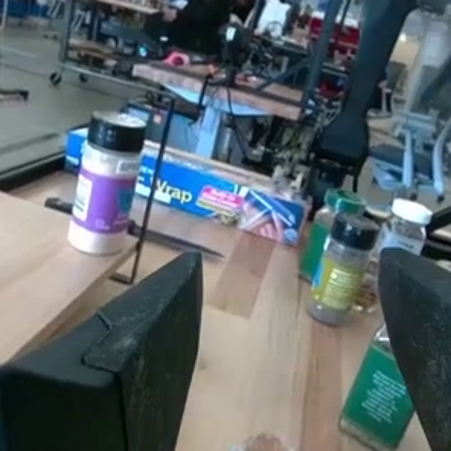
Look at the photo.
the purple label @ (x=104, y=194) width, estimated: 4.3 cm
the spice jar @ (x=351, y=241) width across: 4.1 cm
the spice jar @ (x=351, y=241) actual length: 11.0 cm
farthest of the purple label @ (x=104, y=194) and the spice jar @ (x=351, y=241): the spice jar
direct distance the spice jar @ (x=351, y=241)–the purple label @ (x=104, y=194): 22.8 cm
